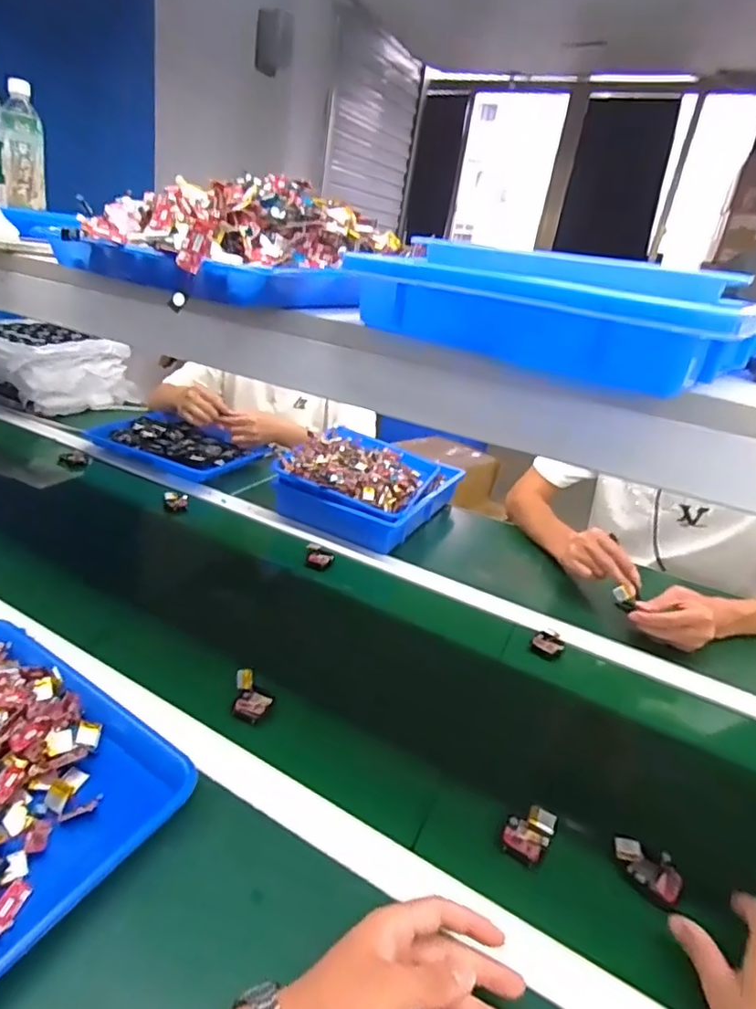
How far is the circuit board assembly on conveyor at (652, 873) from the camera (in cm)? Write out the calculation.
Opposite edges: (612, 841), (682, 894)
Real span ≈ 7.5 cm
Apparent span = √((682 − 612)² + (894 − 841)²) = 88 px
Focal length ≈ 580 px
Depth = focal length × real span / apparent span = 580 × 7.5 / 88 = 49.4 cm
